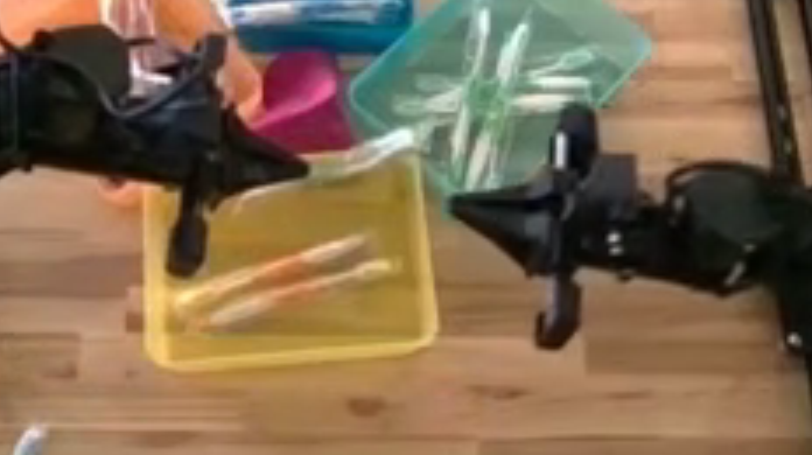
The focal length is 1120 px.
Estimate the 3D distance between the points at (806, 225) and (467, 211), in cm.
24.5
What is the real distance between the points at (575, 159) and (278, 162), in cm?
23.1
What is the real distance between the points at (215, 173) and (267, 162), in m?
0.055
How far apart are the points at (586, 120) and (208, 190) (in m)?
0.293
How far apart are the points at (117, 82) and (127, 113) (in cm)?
7.8
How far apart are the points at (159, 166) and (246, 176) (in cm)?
6.9
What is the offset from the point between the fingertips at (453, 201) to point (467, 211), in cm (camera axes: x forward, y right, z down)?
-0.8, 1.0, 0.7
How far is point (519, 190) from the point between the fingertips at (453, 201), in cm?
5.0
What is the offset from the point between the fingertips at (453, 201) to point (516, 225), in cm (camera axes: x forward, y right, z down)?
-2.0, 4.4, 1.7
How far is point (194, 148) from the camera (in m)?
0.767
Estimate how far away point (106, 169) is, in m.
0.807
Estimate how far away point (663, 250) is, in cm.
81.3
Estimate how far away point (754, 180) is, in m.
0.757
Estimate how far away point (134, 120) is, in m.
0.804
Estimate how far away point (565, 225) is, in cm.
83.5
